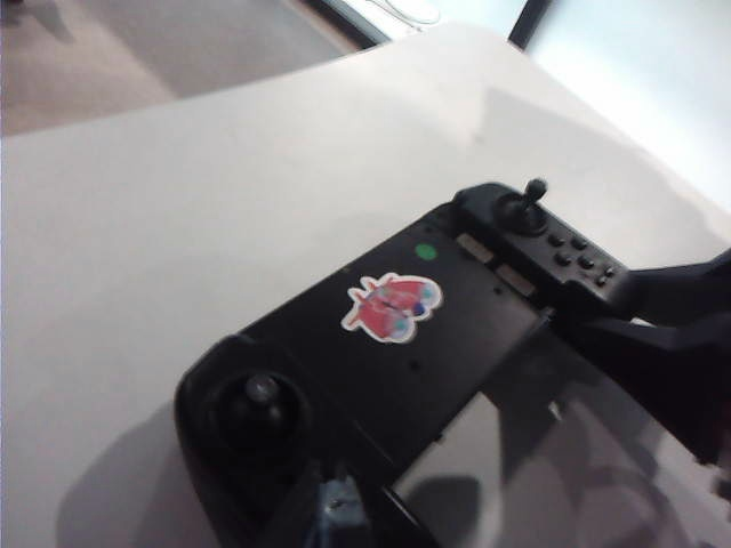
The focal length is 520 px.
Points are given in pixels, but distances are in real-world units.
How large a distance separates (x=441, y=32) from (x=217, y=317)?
364mm

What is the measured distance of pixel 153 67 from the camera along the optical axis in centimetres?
140.9

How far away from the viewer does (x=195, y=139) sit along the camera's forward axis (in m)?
0.291

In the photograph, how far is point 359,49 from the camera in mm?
1795

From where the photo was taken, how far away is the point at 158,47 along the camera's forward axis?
147.3 cm

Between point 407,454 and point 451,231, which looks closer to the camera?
point 407,454

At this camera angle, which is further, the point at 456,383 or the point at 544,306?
the point at 544,306

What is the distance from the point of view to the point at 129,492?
0.582ft

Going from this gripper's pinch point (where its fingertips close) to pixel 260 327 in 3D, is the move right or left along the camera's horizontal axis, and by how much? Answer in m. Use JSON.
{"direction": "left", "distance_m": 0.035}

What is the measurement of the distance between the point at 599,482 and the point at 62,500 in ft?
0.713

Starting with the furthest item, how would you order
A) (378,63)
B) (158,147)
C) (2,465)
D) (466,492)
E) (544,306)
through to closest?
(378,63), (158,147), (544,306), (466,492), (2,465)

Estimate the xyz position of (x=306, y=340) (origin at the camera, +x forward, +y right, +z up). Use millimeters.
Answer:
(201, -27, -25)

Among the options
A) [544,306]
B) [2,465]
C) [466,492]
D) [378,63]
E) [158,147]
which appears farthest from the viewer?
[378,63]

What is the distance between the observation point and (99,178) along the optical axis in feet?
0.832

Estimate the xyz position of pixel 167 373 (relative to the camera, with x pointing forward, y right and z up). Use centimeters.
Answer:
(20.7, -8.3, -3.9)

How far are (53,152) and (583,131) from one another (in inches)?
15.25

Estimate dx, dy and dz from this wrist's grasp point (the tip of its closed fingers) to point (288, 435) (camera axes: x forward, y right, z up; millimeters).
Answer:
(72, -19, -14)

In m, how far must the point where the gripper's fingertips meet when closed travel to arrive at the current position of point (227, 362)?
0.091

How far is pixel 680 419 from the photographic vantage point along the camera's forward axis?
0.222 m

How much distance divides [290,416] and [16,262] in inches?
5.43

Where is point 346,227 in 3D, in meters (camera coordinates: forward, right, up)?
(0.287, -0.016, 0.027)

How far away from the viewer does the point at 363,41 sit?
1779 millimetres

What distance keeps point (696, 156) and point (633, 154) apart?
0.953 m

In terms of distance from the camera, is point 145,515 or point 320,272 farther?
point 320,272

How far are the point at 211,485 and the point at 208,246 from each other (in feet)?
0.411

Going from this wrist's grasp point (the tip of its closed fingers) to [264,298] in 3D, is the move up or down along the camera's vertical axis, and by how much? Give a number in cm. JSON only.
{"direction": "up", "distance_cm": 2.7}

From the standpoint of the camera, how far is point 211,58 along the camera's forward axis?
1.515 metres
